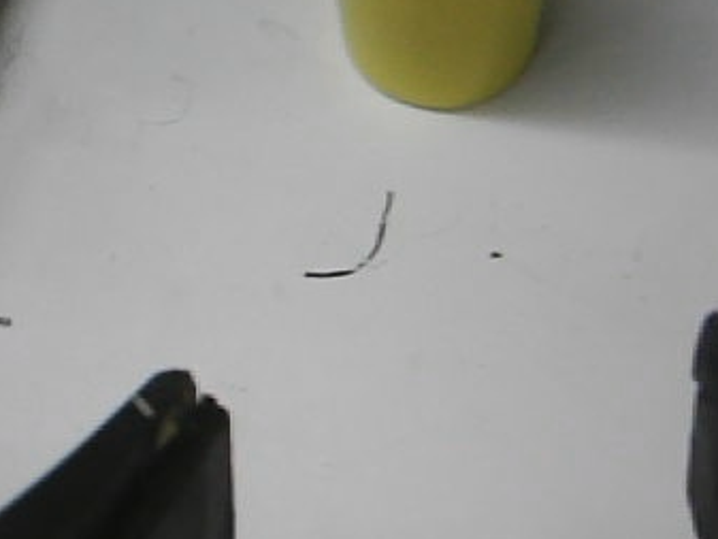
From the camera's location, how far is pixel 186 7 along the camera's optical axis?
0.338m

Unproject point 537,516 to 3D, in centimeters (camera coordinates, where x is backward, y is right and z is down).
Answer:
(-28.5, 4.8, 6.5)

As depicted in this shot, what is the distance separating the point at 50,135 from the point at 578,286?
166 mm

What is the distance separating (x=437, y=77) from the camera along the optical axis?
0.302 metres

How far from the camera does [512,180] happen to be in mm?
314

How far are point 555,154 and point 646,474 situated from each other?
96mm

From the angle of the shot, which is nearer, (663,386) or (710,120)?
(663,386)

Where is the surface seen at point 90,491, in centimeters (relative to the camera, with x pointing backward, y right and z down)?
(-9.0, -2.2, 1.8)

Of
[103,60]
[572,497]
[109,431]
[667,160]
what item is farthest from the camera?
[103,60]

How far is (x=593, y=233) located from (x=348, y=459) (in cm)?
9.5

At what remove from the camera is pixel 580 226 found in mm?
308

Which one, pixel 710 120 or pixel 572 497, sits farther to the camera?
pixel 710 120

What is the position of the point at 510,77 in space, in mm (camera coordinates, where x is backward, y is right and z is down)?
(-316, 46, -59)

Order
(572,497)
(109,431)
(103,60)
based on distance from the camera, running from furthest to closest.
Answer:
(103,60) → (572,497) → (109,431)

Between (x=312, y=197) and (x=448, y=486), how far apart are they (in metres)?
0.092

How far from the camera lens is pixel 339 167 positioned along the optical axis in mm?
318

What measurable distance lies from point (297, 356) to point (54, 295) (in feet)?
0.238

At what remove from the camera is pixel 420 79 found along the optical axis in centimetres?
30.4

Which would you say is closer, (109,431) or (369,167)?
(109,431)

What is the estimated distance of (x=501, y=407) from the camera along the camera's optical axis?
29.4 cm

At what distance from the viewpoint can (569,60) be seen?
1.063 ft

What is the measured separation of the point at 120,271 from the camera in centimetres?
31.2

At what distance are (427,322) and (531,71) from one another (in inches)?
3.44
